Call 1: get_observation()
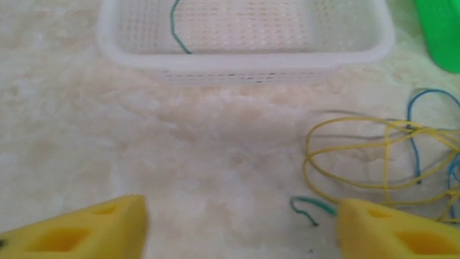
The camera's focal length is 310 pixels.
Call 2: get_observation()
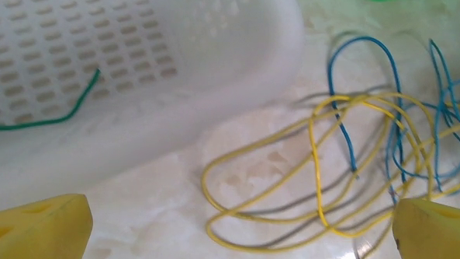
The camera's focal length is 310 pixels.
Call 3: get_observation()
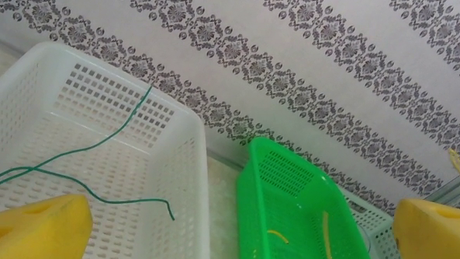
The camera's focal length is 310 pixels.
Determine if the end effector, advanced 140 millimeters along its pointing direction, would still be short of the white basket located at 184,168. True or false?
True.
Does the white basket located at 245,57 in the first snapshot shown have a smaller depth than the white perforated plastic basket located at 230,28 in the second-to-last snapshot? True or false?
False.
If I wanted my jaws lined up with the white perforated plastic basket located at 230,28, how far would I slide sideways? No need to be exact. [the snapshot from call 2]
7 millimeters left.
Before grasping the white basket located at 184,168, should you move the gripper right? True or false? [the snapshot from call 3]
False.
